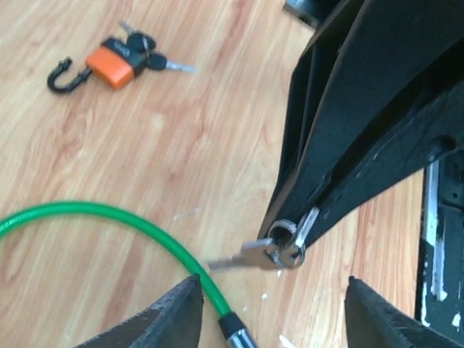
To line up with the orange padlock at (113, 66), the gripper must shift left.
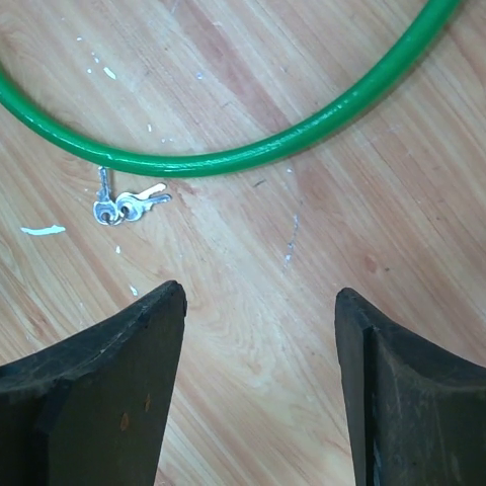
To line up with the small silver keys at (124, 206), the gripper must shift left.
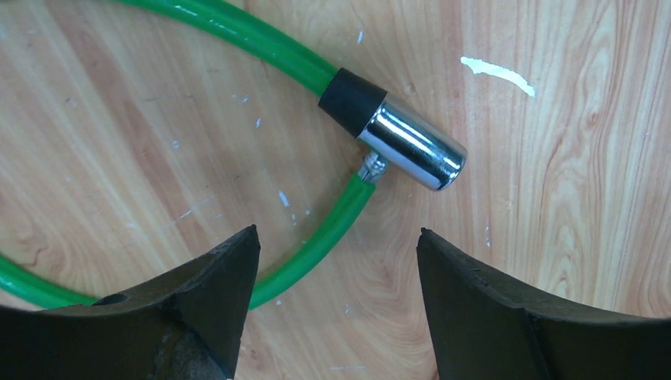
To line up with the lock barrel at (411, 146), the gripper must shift right.
